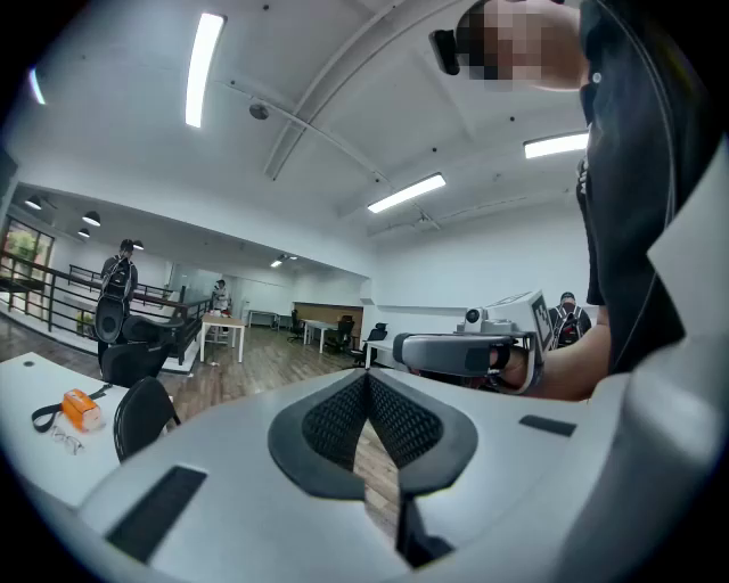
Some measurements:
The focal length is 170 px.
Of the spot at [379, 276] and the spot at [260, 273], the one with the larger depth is the spot at [260, 273].
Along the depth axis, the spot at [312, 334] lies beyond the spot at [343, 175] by 3.32 metres.
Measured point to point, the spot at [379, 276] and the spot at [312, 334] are 3.49 metres apart.
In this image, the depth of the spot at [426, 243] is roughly 3.39 metres.
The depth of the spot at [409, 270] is 3.60 metres.
